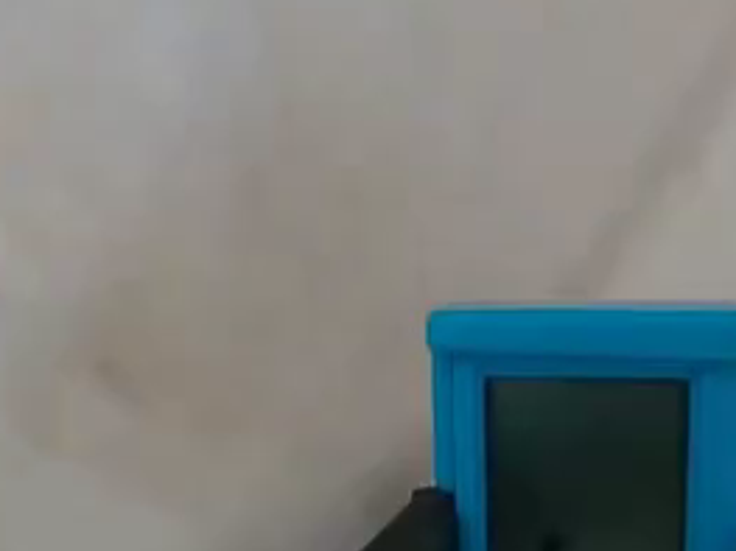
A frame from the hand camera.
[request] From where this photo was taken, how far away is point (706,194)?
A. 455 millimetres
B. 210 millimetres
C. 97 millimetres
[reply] B. 210 millimetres
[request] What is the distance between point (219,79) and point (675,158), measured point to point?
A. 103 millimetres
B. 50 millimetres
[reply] A. 103 millimetres
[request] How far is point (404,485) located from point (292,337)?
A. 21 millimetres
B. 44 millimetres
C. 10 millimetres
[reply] B. 44 millimetres
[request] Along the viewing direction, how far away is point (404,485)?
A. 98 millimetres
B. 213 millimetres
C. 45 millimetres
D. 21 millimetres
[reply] B. 213 millimetres
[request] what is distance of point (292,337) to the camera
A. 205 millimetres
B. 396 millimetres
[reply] A. 205 millimetres
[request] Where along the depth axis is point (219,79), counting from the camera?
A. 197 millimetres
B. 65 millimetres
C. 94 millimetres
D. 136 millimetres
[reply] A. 197 millimetres
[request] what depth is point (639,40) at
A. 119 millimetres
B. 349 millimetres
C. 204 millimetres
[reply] C. 204 millimetres
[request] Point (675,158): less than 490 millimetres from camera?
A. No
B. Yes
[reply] B. Yes
